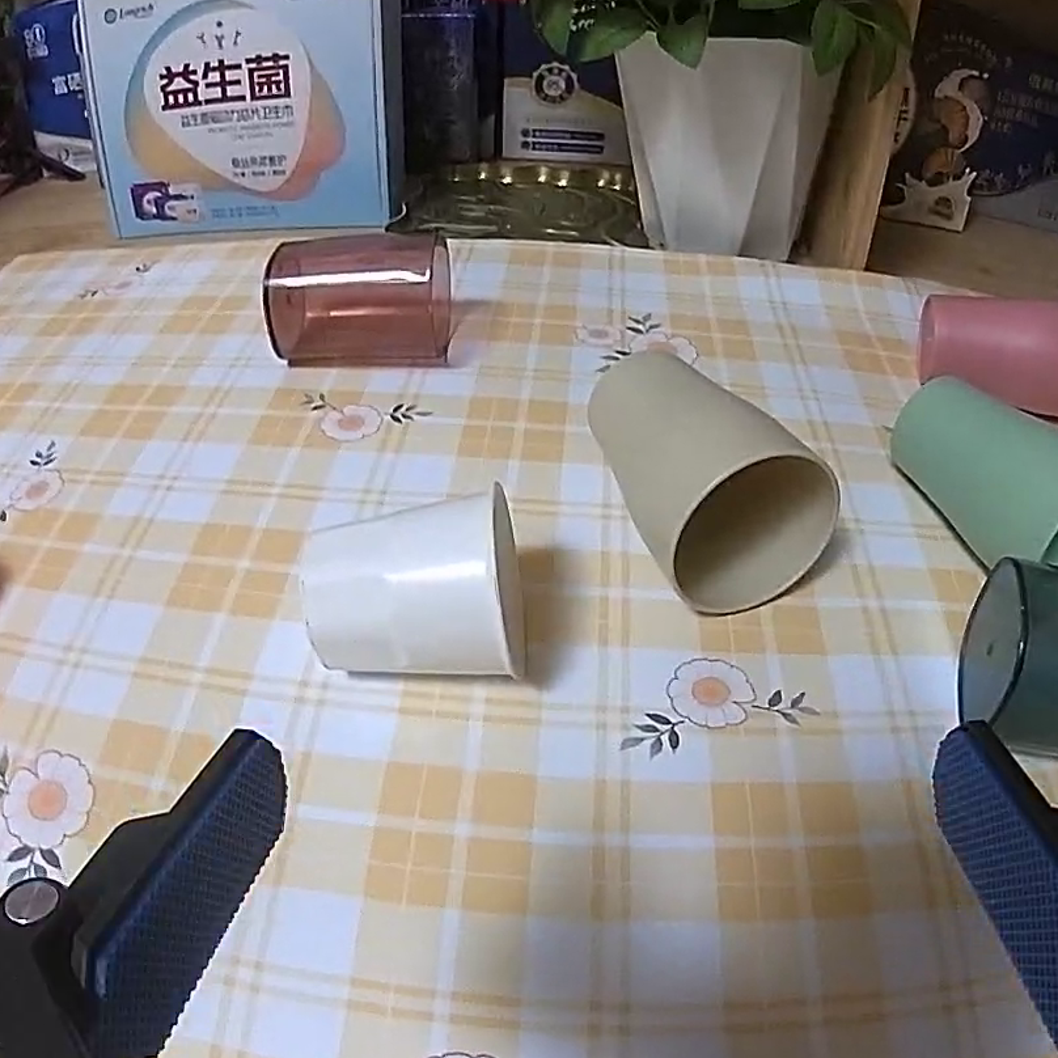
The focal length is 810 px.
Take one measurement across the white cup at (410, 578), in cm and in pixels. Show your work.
True span ~ 5.3 cm
Edges: (402, 512), (422, 675)
Apparent span = sqrt((422 - 402)**2 + (675 - 512)**2) = 164 px
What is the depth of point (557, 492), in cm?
35.2
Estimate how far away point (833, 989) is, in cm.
19.7
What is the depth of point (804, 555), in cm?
30.8
